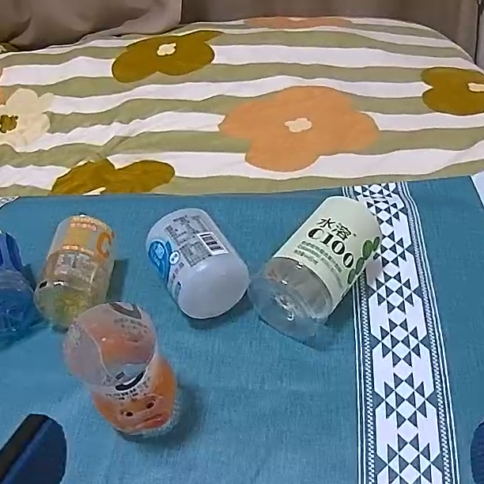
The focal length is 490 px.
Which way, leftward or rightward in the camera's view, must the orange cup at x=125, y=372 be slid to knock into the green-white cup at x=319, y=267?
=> rightward
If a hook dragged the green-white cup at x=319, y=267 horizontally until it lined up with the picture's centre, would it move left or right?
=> left
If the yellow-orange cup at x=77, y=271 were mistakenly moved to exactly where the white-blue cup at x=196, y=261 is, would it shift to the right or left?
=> right
